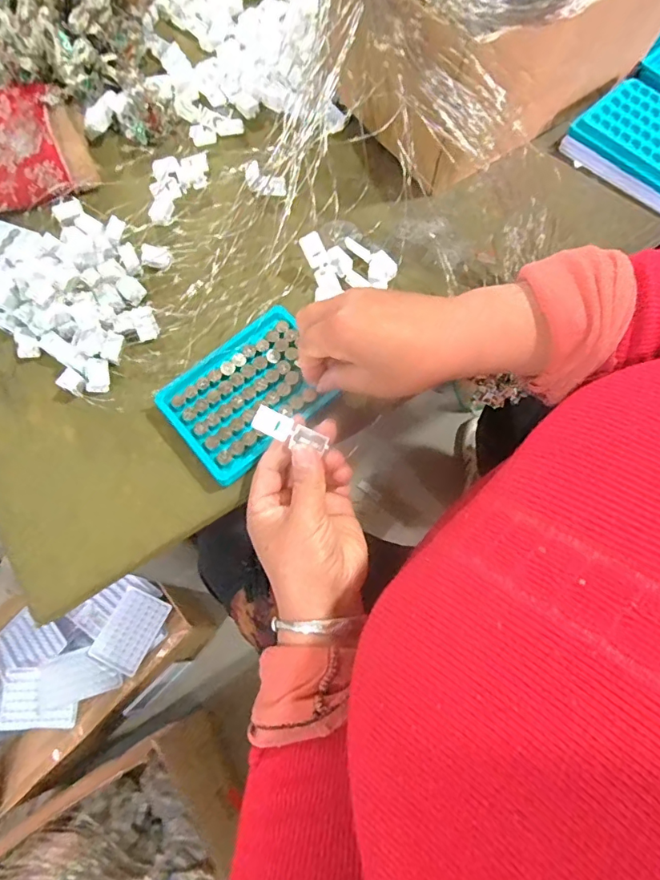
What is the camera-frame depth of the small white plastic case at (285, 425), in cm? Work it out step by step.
Opposite edges: (254, 416), (328, 449)
Real span parallel to the image plane ≈ 5.9 cm
Span in the image = √((328 - 254)² + (449 - 416)²) = 81 px
Focal length ≈ 500 px
Depth = focal length · real span / span in the image = 500 · 5.9 / 81 = 36.4 cm
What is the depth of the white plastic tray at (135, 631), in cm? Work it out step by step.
Opposite edges: (152, 595), (107, 667)
Real span parallel to the image plane ≈ 15.2 cm
Span in the image = √((152 - 107)² + (667 - 595)²) = 85 px
Depth = focal length · real span / span in the image = 500 · 15.2 / 85 = 89.4 cm
